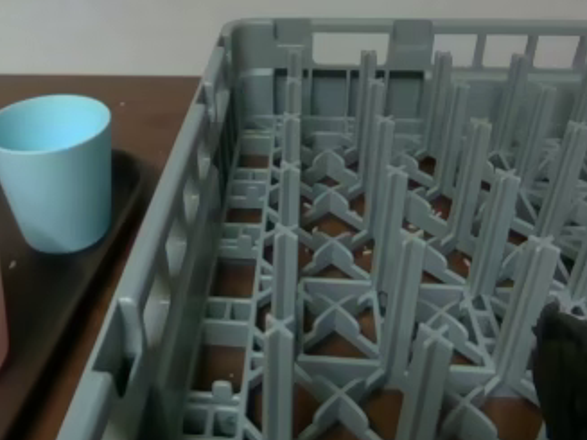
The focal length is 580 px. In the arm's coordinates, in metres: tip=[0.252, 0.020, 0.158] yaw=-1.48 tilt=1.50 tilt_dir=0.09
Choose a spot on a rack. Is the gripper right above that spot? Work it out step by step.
Rack: pixel (476, 282)
Going straight down, the gripper lands: below the image
Error right in the image ≈ 0.122 m
Error up in the image ≈ 0.176 m
Image right, in the arm's axes = (cos(yaw), sin(yaw)) = (cos(-1.48), sin(-1.48)) = (0.091, -0.996)
Image up, in the arm's axes = (-sin(yaw), cos(yaw)) = (0.996, 0.091)
Move = error right × image right + error up × image up = 0.122 × (0.091, -0.996) + 0.176 × (0.996, 0.091) = (0.186, -0.105) m
New position = tip + move = (0.252, 0.020) + (0.186, -0.105) = (0.438, -0.085) m
Distance to move = √(0.186² + (-0.105)²) = 0.214 m
Lined up (within 0.02 m)? 0.214 ≥ 0.02, so no
